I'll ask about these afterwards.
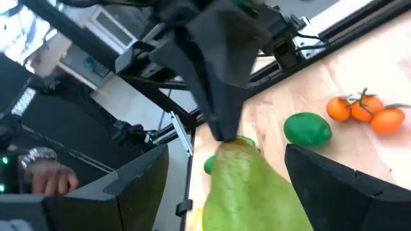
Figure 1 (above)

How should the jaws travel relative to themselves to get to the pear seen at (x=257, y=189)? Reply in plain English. Using the gripper's own axes, the move from the fingertips to the pear seen at (x=257, y=189) is 0.020 m to the right, 0.027 m down and 0.004 m forward.
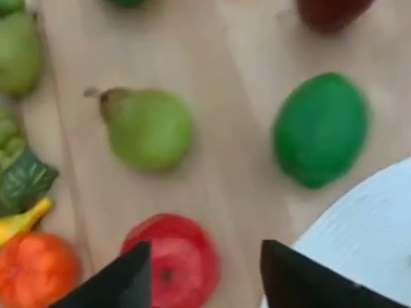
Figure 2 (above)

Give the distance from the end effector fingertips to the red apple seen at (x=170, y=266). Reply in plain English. The red apple seen at (x=170, y=266) lies roughly 0.140 m from the fingertips.
